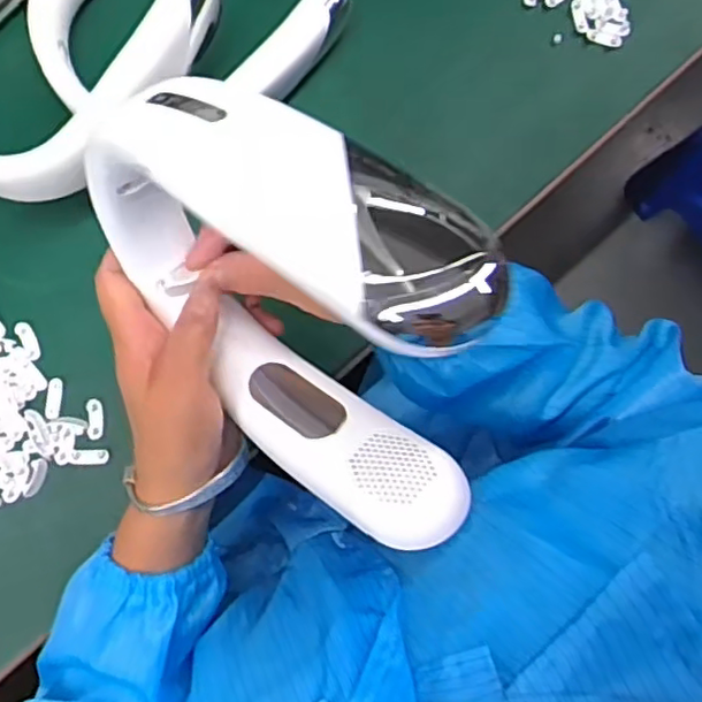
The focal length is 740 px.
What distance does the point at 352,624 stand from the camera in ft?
1.116

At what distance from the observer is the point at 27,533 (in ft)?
1.687

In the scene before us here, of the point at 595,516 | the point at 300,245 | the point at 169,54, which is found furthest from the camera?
the point at 169,54

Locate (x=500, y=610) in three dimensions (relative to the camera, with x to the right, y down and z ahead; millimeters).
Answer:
(65, 112, 320)

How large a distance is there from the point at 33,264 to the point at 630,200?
178.2 cm

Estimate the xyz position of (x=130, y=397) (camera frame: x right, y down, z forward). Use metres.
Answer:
(-0.109, 0.023, 0.367)

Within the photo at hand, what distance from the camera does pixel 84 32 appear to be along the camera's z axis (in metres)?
0.579

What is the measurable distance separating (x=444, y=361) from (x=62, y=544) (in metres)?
0.305

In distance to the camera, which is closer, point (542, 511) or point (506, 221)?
point (542, 511)

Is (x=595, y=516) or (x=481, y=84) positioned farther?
(x=481, y=84)

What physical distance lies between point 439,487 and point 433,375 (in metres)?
0.099

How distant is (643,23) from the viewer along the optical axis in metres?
0.629

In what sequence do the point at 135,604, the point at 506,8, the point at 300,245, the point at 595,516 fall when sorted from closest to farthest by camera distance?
the point at 300,245 < the point at 595,516 < the point at 135,604 < the point at 506,8

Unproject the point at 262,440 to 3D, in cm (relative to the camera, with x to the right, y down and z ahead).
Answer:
(-4.4, 4.5, 37.0)

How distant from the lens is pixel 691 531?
301 millimetres

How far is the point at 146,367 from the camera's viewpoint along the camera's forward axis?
0.366 meters

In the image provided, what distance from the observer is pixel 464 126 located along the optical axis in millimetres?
634

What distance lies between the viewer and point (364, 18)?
2.112ft

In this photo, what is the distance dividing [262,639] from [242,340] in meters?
0.154

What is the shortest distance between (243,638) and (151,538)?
7.2cm

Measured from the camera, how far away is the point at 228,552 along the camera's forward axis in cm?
61.3

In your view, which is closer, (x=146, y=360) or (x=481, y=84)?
(x=146, y=360)

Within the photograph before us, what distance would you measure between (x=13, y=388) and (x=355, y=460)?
30.8cm
